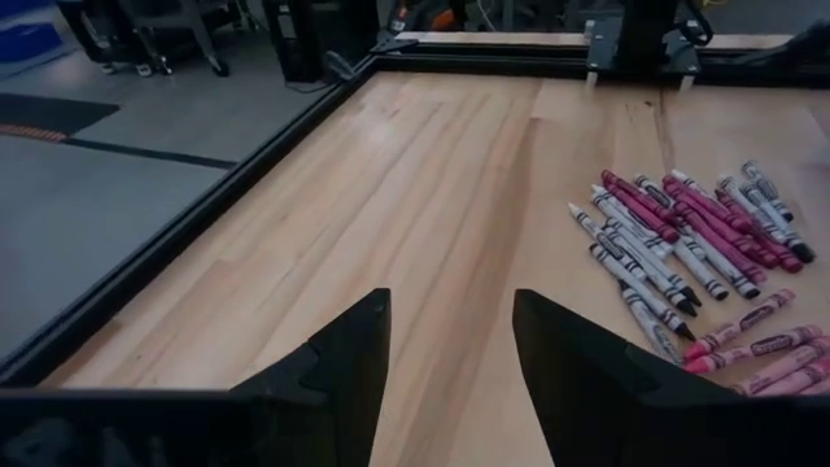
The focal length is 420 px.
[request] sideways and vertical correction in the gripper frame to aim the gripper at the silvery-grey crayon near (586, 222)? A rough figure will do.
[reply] right by 12 cm, down by 5 cm
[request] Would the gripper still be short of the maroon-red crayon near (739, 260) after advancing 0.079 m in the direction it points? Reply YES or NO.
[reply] YES
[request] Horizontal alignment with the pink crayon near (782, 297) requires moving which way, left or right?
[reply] right
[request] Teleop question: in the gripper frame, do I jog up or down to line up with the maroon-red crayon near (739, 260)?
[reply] down
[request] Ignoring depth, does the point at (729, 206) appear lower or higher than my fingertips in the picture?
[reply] higher
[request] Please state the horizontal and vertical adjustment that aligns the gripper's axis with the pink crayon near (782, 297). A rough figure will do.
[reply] right by 22 cm, down by 7 cm
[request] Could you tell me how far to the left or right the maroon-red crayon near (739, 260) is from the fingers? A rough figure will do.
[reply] right by 21 cm
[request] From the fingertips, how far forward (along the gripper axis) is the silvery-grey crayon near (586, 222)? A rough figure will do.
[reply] 22 cm
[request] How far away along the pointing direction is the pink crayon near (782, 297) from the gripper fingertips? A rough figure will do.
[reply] 14 cm
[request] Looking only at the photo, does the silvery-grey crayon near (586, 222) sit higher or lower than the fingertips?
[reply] higher
